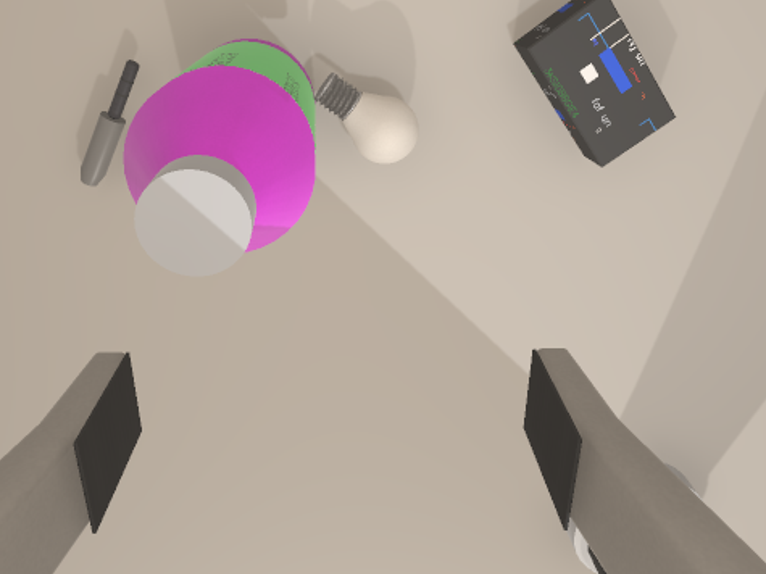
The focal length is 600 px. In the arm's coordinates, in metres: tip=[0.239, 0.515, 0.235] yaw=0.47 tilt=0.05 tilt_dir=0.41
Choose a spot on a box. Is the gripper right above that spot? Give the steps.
Box: pixel (595, 76)
Where the gripper would land: (321, 156)
Offset right in the picture ~ 0.131 m
Offset up in the picture ~ 0.043 m
Picture right, in the arm's axes = (cos(yaw), sin(yaw)) = (cos(0.47), sin(0.47)) = (0.892, 0.453)
Picture up, in the arm's axes = (-sin(yaw), cos(yaw)) = (-0.453, 0.892)
Move = offset right * picture right + offset up * picture up = 0.131 * (0.892, 0.453) + 0.043 * (-0.453, 0.892) = (0.097, 0.098) m
Goal = tip + move = (0.239, 0.515) + (0.097, 0.098) = (0.336, 0.613) m
Length of the move = sqrt(0.097**2 + 0.098**2) = 0.138 m
Lined up (within 0.02 m)? 0.138 >= 0.02, so no
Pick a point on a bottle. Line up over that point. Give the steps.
Bottle: pixel (215, 133)
Where the gripper would land: (321, 156)
Offset right in the picture ~ -0.031 m
Offset up in the picture ~ 0.047 m
Picture right, in the arm's axes = (cos(yaw), sin(yaw)) = (cos(0.47), sin(0.47)) = (0.892, 0.453)
Picture up, in the arm's axes = (-sin(yaw), cos(yaw)) = (-0.453, 0.892)
Move = offset right * picture right + offset up * picture up = -0.031 * (0.892, 0.453) + 0.047 * (-0.453, 0.892) = (-0.049, 0.028) m
Goal = tip + move = (0.239, 0.515) + (-0.049, 0.028) = (0.190, 0.543) m
Length of the move = sqrt((-0.049)**2 + 0.028**2) = 0.056 m
Lined up already (within 0.02 m)? 0.056 >= 0.02, so no
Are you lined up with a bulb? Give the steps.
Bulb: pixel (371, 120)
Where the gripper would land: (321, 156)
Offset right in the picture ~ 0.024 m
Offset up in the picture ~ 0.026 m
Picture right, in the arm's axes = (cos(yaw), sin(yaw)) = (cos(0.47), sin(0.47)) = (0.892, 0.453)
Picture up, in the arm's axes = (-sin(yaw), cos(yaw)) = (-0.453, 0.892)
Move = offset right * picture right + offset up * picture up = 0.024 * (0.892, 0.453) + 0.026 * (-0.453, 0.892) = (0.010, 0.034) m
Goal = tip + move = (0.239, 0.515) + (0.010, 0.034) = (0.249, 0.549) m
Length of the move = sqrt(0.010**2 + 0.034**2) = 0.035 m
Lined up (within 0.02 m)? 0.035 >= 0.02, so no
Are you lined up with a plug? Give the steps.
Plug: pixel (108, 131)
Where the gripper would land: (321, 156)
Offset right in the picture ~ -0.103 m
Offset up in the picture ~ 0.020 m
Picture right, in the arm's axes = (cos(yaw), sin(yaw)) = (cos(0.47), sin(0.47)) = (0.892, 0.453)
Picture up, in the arm's axes = (-sin(yaw), cos(yaw)) = (-0.453, 0.892)
Move = offset right * picture right + offset up * picture up = -0.103 * (0.892, 0.453) + 0.020 * (-0.453, 0.892) = (-0.101, -0.029) m
Goal = tip + move = (0.239, 0.515) + (-0.101, -0.029) = (0.138, 0.486) m
Length of the move = sqrt((-0.101)**2 + (-0.029)**2) = 0.105 m
Lined up (within 0.02 m)? 0.105 >= 0.02, so no
